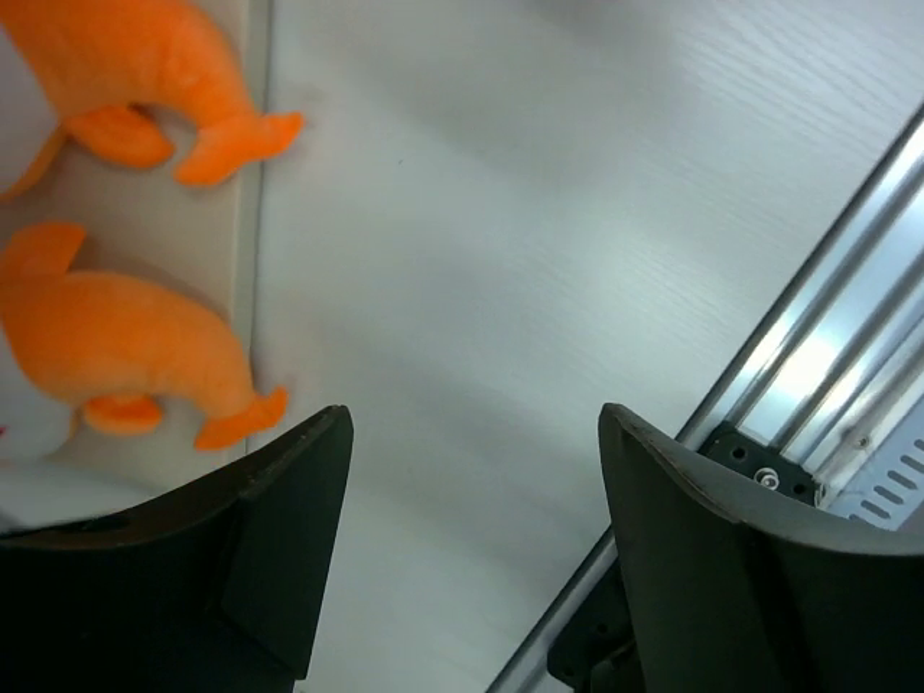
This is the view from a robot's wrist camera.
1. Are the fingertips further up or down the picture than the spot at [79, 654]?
up
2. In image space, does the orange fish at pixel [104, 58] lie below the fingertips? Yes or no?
no
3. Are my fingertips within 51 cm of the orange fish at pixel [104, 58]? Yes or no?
yes
